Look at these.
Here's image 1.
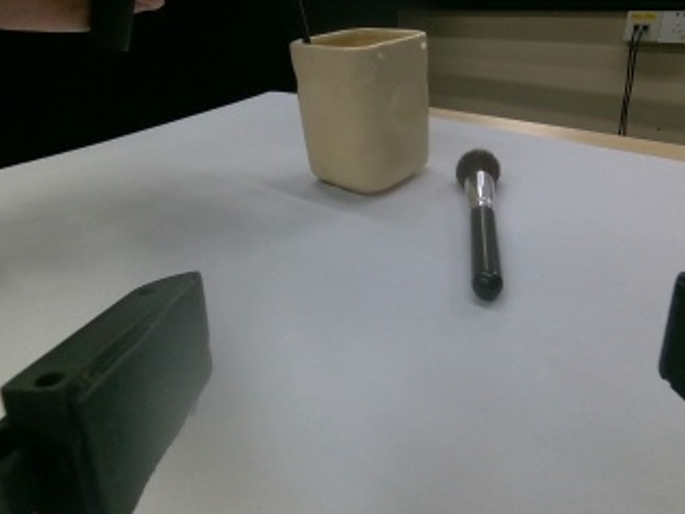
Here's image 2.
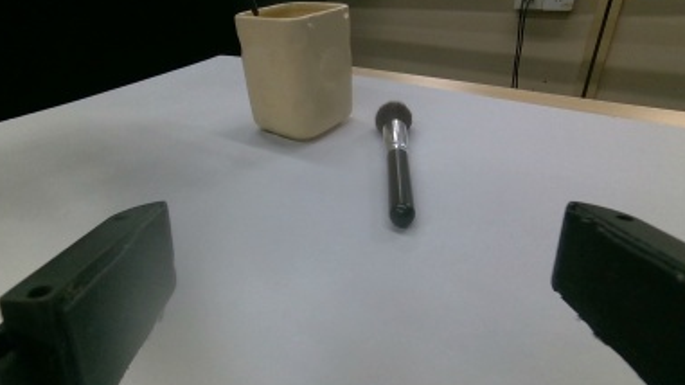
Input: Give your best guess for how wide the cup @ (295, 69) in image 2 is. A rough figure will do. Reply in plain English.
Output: The cup @ (295, 69) in image 2: about 97 millimetres.
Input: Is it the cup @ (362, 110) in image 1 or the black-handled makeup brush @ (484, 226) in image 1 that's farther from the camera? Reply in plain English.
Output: The cup.
